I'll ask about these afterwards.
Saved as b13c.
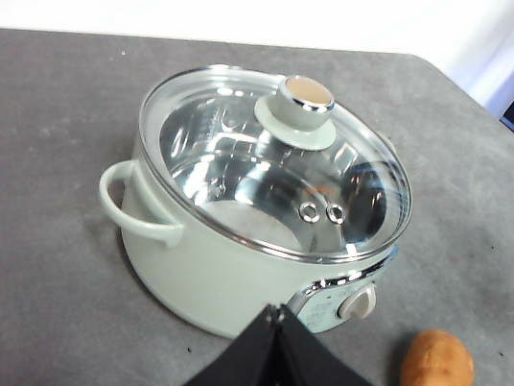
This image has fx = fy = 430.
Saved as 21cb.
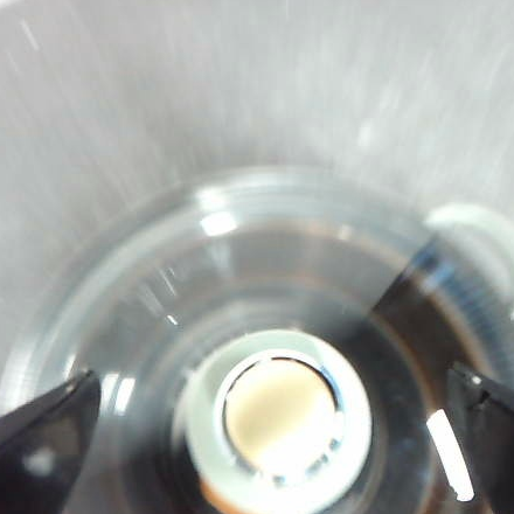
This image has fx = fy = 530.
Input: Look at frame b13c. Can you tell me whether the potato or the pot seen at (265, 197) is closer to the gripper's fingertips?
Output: the potato
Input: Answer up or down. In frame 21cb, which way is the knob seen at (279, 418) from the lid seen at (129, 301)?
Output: down
